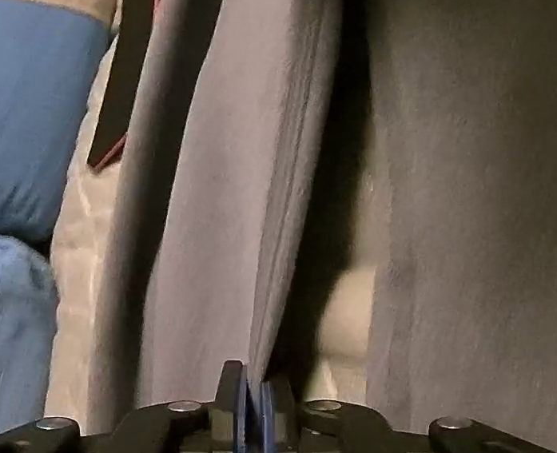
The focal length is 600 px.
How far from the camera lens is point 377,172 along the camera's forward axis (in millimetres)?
152

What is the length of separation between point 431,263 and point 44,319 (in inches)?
13.41

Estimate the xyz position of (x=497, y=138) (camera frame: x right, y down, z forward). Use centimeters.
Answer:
(4.7, -1.9, 12.2)

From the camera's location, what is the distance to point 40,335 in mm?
397

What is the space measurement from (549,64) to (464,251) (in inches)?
1.74

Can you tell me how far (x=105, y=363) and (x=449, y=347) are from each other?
15.2 centimetres

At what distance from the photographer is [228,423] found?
0.369 ft

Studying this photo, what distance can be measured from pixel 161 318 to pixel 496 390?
0.143 m

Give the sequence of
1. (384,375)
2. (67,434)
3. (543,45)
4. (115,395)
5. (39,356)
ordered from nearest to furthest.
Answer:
(67,434), (543,45), (384,375), (115,395), (39,356)

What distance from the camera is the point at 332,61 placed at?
0.154 metres

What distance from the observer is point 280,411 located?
0.120 metres

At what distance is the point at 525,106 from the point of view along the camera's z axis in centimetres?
11.7

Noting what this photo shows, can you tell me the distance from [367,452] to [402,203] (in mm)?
68

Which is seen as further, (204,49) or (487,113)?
(204,49)

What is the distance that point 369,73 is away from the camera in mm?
161

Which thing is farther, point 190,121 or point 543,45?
point 190,121

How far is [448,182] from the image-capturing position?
0.430 ft

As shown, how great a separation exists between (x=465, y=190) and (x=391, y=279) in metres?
0.028

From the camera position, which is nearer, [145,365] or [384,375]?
[384,375]

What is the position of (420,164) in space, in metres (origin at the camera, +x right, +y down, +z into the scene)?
(0.034, -0.015, 0.139)

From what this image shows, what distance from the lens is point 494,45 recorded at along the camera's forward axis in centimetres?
12.6

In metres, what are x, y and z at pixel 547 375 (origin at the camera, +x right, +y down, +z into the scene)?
(0.051, 0.028, 0.102)

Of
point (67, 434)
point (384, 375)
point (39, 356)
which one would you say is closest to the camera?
point (67, 434)
